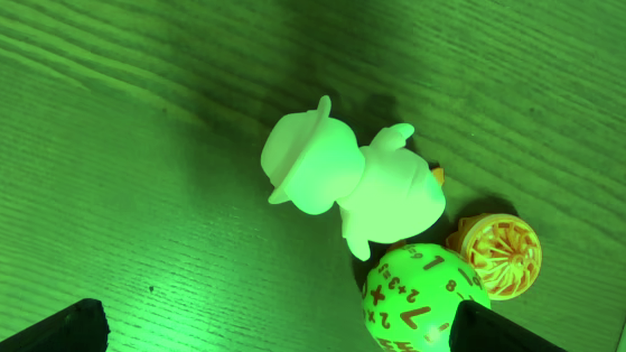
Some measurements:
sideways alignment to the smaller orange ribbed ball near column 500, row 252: 13.6 cm to the right
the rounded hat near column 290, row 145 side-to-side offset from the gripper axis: 1.0 cm to the right
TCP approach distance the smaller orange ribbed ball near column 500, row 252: 10.6 cm
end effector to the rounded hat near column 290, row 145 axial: 10.5 cm
